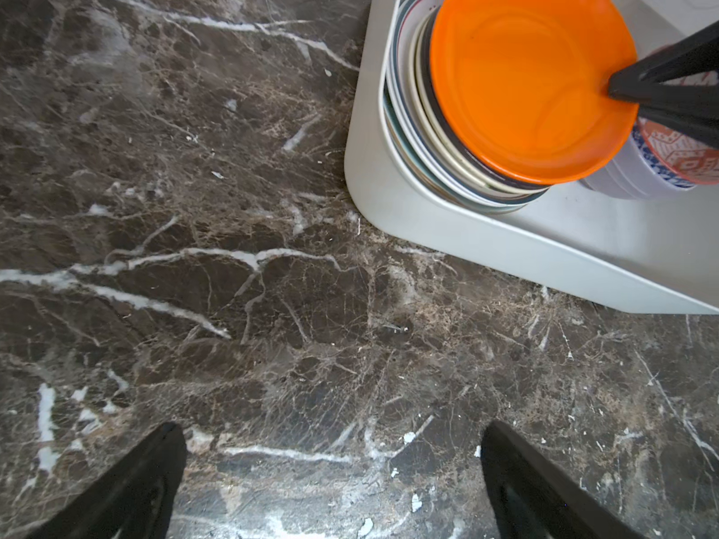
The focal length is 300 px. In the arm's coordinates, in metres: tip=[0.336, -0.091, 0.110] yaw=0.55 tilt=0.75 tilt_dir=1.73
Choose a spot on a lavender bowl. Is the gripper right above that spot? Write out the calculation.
Lavender bowl: at (623, 183)
Spot straight below the gripper: (273, 393)
Error right in the picture: about 0.299 m
Error up in the picture: about 0.157 m
Picture right, in the arm's axes = (cos(yaw), sin(yaw)) = (cos(0.55), sin(0.55)) = (0.853, 0.523)
Picture up, in the arm's axes = (-sin(yaw), cos(yaw)) = (-0.523, 0.853)
Move = error right * picture right + error up * picture up = 0.299 * (0.853, 0.523) + 0.157 * (-0.523, 0.853) = (0.173, 0.290) m
New position = tip + move = (0.336, -0.091) + (0.173, 0.290) = (0.509, 0.199) m
Length of the move = sqrt(0.173^2 + 0.290^2) = 0.338 m
Lined up (within 0.02 m)? 0.338 >= 0.02, so no
